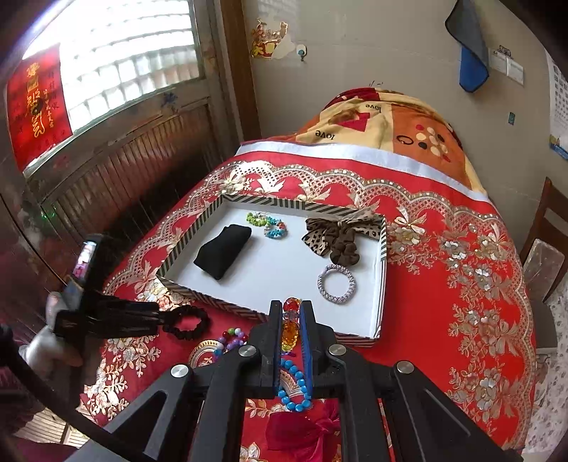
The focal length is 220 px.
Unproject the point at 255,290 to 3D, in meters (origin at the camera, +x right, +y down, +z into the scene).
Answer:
(-0.043, 0.056, 0.310)

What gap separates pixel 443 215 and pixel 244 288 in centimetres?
41.6

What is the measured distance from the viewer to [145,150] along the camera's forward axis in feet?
1.526

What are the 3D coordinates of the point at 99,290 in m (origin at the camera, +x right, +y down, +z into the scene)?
(-0.182, 0.037, 0.154)

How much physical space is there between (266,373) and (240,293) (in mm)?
252

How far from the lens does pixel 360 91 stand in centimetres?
56.3

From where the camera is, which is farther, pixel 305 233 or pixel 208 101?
pixel 208 101

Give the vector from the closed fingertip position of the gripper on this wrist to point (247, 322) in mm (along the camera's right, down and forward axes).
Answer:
(-53, 58, 149)

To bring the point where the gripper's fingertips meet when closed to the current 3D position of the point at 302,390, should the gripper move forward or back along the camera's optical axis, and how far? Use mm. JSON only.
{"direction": "forward", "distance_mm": 80}

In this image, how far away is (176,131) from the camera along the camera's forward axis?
1.770ft

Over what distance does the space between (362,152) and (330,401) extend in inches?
19.30

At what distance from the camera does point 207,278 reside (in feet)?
1.091

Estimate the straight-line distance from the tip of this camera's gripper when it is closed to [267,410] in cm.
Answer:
15.9

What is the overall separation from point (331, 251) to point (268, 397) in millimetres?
300

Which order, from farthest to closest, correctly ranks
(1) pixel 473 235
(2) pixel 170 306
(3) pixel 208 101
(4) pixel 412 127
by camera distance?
(3) pixel 208 101 → (4) pixel 412 127 → (1) pixel 473 235 → (2) pixel 170 306

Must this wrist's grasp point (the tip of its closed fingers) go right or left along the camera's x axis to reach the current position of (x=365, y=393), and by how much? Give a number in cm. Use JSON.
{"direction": "right", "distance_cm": 2.2}

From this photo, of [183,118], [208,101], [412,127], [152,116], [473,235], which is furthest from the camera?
[208,101]

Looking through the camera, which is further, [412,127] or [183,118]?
[183,118]

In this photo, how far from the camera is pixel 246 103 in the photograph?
0.727m

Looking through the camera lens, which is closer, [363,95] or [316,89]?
[363,95]

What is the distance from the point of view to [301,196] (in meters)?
0.460

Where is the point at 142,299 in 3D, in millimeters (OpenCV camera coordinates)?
(-249, 82, 314)

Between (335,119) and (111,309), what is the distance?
26.12 inches

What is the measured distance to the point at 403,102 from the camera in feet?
1.675

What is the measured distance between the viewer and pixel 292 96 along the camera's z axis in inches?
27.27

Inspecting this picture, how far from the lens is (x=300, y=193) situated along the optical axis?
46.3 centimetres

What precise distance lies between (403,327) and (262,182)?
420 mm
